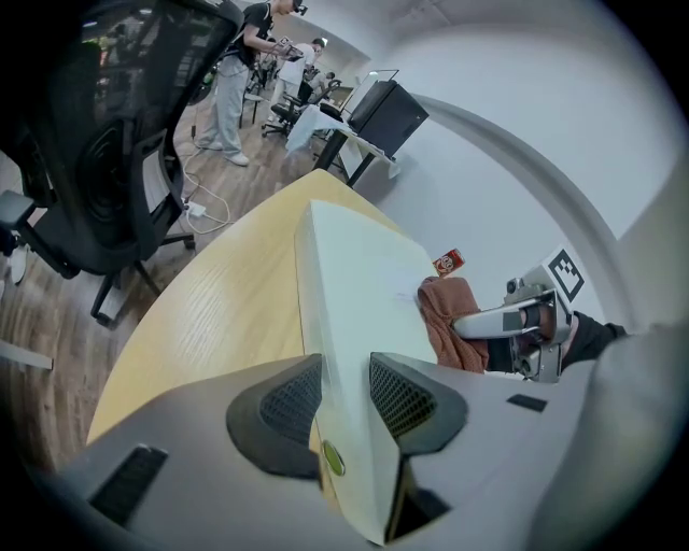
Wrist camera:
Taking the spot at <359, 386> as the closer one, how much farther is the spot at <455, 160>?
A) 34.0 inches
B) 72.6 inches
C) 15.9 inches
A)
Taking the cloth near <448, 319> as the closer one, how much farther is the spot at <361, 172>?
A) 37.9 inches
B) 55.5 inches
B)
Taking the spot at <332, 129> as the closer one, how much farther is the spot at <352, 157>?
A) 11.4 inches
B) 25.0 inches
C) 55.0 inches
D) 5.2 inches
C)
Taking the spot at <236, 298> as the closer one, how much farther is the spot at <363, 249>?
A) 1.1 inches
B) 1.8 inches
B)
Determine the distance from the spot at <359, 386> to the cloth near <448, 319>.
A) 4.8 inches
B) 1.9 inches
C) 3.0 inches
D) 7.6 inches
A)
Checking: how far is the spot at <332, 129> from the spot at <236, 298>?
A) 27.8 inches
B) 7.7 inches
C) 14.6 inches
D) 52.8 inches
D)
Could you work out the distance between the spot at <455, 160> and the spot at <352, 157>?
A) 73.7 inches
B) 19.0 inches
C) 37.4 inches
A)
